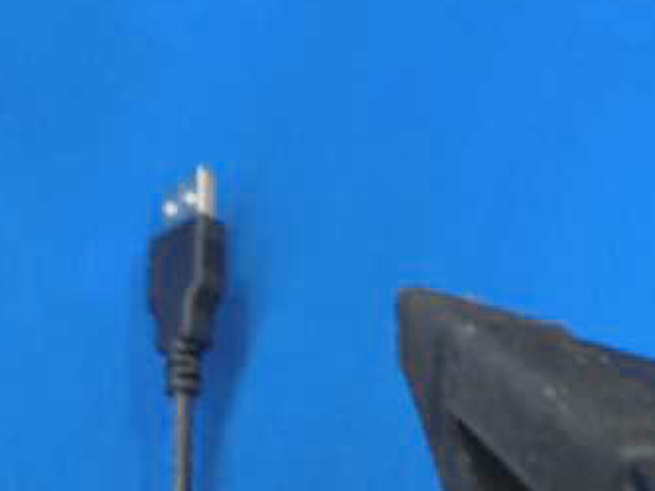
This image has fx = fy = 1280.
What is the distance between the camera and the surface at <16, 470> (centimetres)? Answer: 22.8
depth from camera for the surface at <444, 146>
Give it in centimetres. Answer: 29.1
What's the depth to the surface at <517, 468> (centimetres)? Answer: 11.8
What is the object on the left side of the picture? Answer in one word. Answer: Plug
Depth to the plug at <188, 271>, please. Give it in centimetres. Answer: 23.8
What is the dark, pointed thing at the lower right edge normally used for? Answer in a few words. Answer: Gripping and picking up objects
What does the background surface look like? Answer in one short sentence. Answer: It is a plain, bright blue surface.
